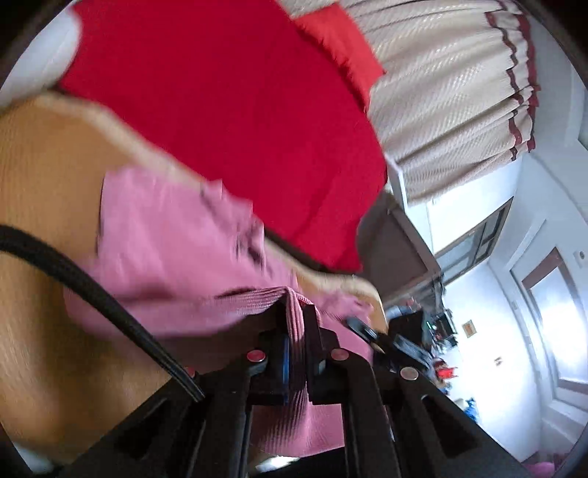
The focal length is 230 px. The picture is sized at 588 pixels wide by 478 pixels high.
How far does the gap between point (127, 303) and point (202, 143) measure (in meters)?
0.356

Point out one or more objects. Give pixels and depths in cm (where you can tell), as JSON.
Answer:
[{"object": "orange-tan cover", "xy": [44, 176]}, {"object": "black cable", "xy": [85, 287]}, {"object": "pink knitted garment", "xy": [172, 250], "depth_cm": 28.7}, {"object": "red blanket", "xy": [235, 110], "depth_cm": 41.5}]

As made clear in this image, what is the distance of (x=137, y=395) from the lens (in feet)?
0.451

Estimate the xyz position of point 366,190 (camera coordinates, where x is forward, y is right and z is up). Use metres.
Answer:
(0.796, 0.277, 0.235)

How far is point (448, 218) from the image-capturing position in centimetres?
216.6

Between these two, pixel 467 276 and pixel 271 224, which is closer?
pixel 271 224

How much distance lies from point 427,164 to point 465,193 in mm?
1211

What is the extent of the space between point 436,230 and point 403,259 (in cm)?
172.2

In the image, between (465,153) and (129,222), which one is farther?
(465,153)

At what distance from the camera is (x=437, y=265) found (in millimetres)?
930

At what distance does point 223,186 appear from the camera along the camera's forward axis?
466 mm

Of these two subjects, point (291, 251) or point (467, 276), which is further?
point (467, 276)

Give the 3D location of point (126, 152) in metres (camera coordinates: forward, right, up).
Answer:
(0.261, -0.264, 0.159)

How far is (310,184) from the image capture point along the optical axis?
0.611 meters

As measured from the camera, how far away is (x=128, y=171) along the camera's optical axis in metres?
0.257

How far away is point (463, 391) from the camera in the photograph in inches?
114.51

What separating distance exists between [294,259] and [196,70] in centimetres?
56.0

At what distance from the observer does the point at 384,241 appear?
1128 mm
